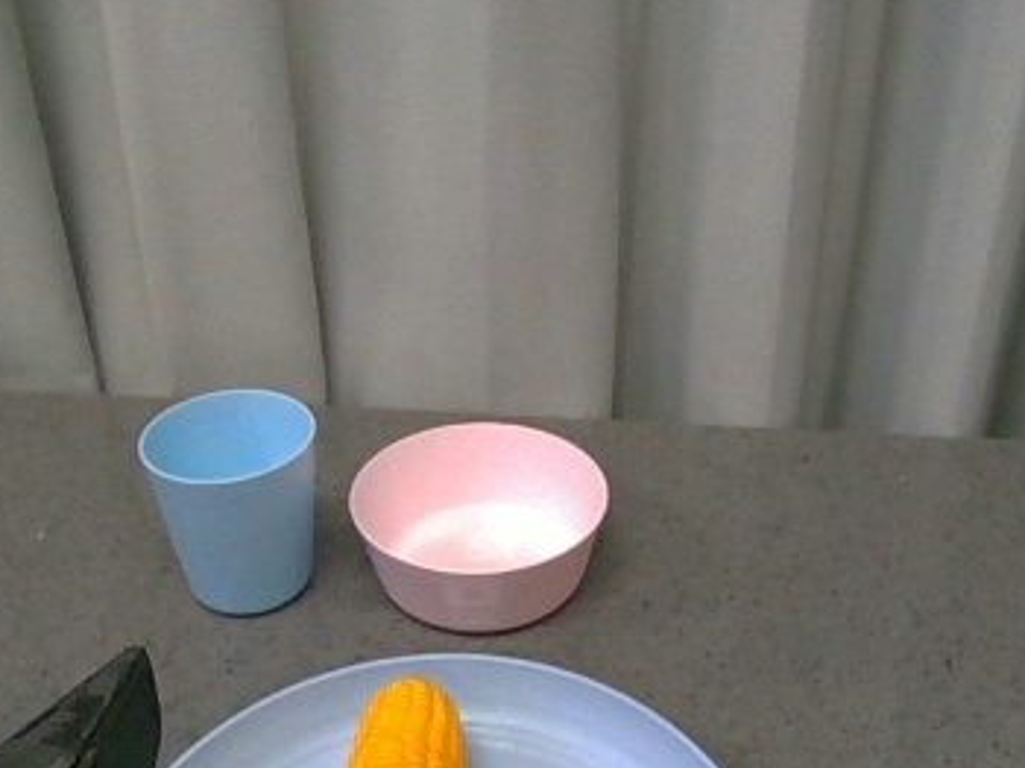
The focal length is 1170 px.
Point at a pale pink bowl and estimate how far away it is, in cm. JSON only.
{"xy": [475, 517], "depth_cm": 58.8}
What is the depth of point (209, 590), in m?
0.529
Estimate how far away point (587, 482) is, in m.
0.559
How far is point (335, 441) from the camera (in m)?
0.668
